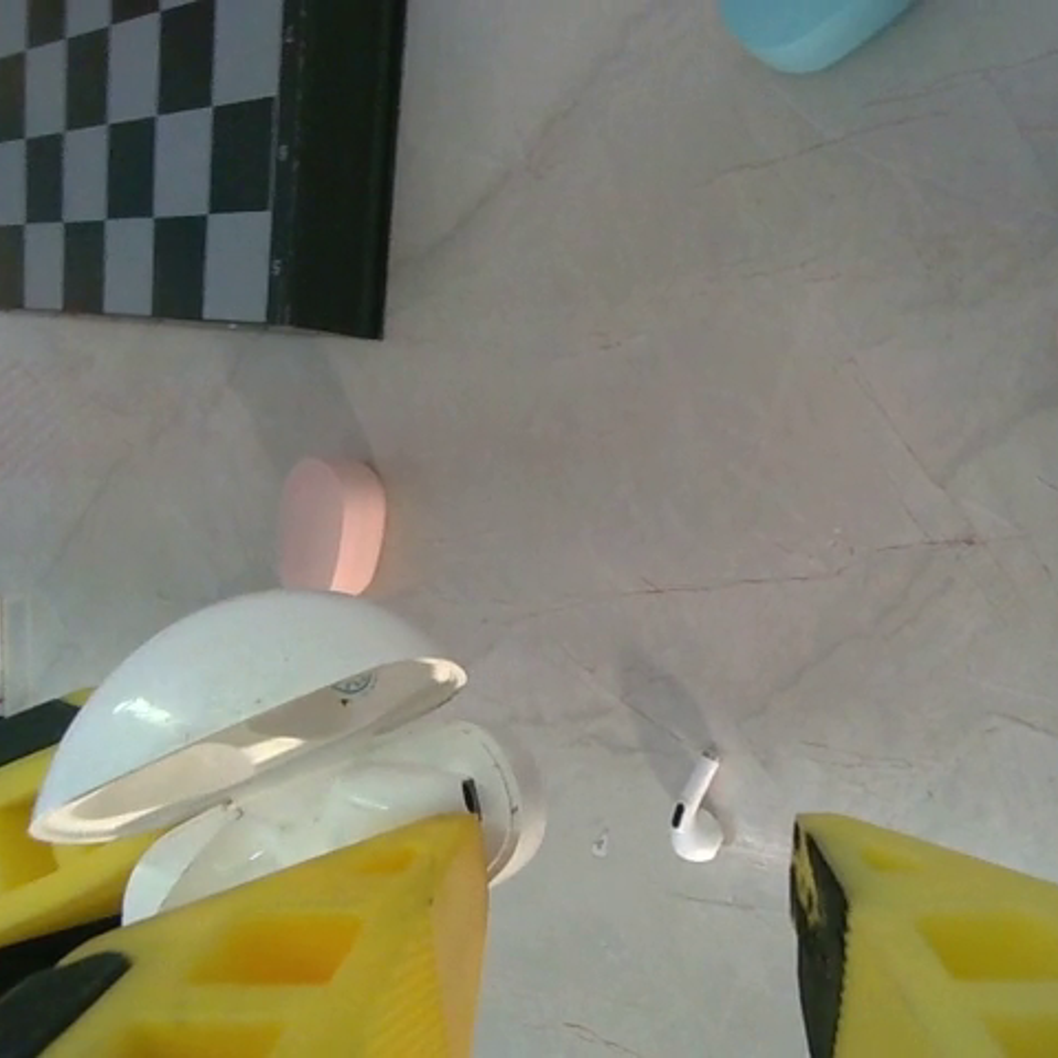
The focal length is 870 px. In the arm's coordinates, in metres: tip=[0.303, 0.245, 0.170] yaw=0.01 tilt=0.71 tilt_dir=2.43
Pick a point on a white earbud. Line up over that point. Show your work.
White earbud: pixel (699, 836)
Spot straight below the gripper: (964, 656)
Offset right in the image ≈ -0.076 m
Offset up in the image ≈ -0.059 m
Image right, in the arm's axes = (cos(yaw), sin(yaw)) = (cos(0.01), sin(0.01)) = (1.000, 0.010)
Image up, in the arm's axes = (-sin(yaw), cos(yaw)) = (-0.010, 1.000)
Move = offset right · image right + offset up · image up = -0.076 · (1.000, 0.010) + (-0.059) · (-0.010, 1.000) = (-0.075, -0.060) m
New position = tip + move = (0.303, 0.245) + (-0.075, -0.060) = (0.228, 0.185) m
Length of the move = √((-0.075)² + (-0.060)²) = 0.096 m
Already lined up (within 0.02 m)? 0.096 ≥ 0.02, so no
